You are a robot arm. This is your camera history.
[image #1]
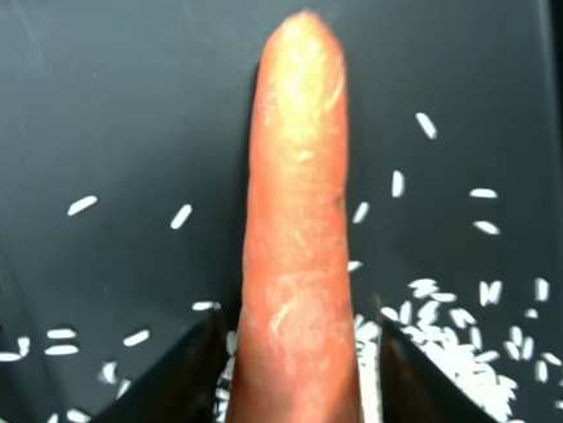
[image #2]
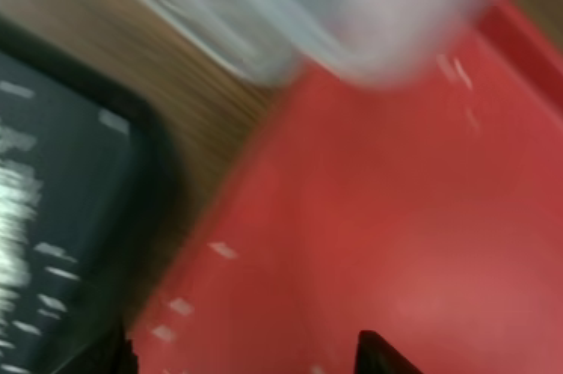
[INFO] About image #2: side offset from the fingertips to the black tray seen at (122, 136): Left 2 inches.
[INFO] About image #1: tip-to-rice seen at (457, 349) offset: Right 2 inches; down 1 inch; forward 1 inch.
